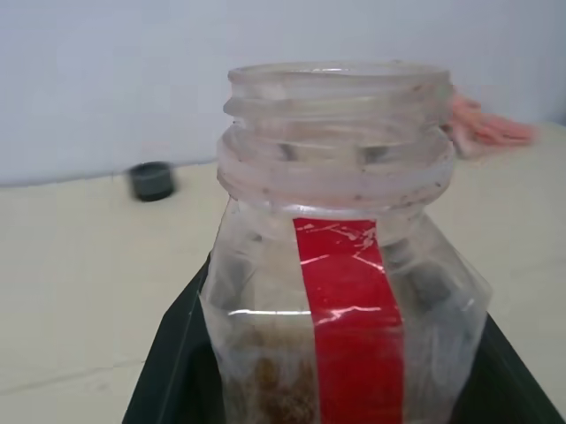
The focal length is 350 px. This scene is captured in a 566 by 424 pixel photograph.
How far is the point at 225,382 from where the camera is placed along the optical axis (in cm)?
6.1

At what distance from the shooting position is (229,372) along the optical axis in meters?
0.061

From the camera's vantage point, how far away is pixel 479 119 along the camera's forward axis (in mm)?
561

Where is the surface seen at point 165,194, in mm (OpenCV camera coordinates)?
(-163, -26, 482)

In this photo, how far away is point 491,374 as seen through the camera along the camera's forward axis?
63 millimetres

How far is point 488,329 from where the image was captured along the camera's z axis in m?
0.070

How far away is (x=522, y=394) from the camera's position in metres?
0.058

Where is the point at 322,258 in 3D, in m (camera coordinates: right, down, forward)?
(0.007, 0.008, 0.064)

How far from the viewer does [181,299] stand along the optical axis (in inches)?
2.89

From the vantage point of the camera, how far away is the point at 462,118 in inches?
21.36

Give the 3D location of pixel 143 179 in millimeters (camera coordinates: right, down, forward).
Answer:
(-190, -46, 472)

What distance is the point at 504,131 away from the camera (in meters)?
0.576
